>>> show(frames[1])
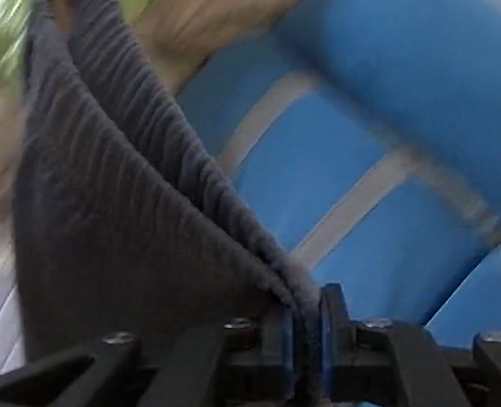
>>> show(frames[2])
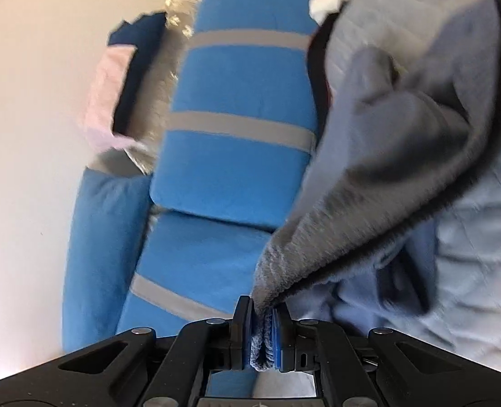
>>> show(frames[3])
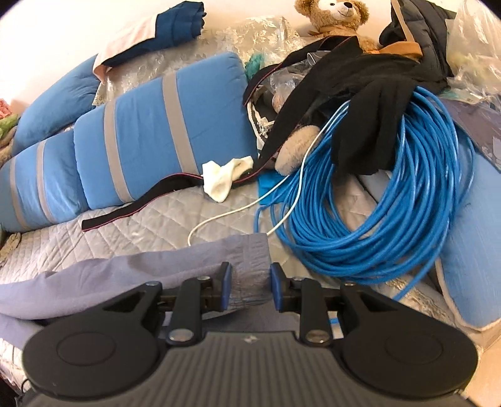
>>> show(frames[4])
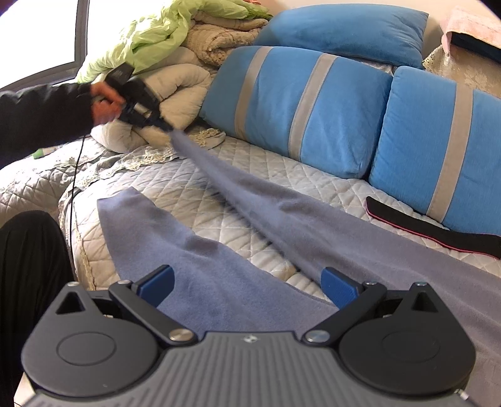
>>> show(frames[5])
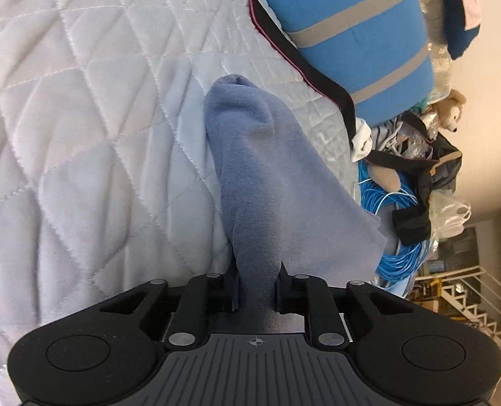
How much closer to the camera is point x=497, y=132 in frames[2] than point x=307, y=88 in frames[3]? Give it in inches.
9.0 inches
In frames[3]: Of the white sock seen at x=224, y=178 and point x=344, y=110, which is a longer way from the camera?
the white sock seen at x=224, y=178
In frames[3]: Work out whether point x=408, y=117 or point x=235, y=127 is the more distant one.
point x=235, y=127
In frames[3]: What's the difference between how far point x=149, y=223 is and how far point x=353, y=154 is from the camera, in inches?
approx. 8.2 inches
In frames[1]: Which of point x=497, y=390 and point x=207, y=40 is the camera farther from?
point x=207, y=40
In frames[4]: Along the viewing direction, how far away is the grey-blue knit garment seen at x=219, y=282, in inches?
approx. 9.8 inches
